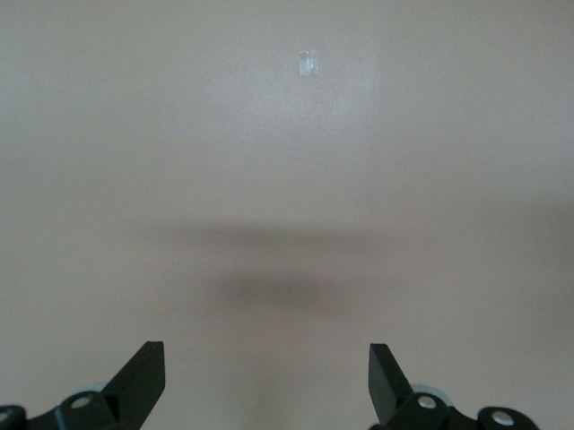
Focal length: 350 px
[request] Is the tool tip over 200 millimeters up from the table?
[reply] Yep.
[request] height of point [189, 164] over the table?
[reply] 0 millimeters.
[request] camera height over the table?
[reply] 477 millimeters.
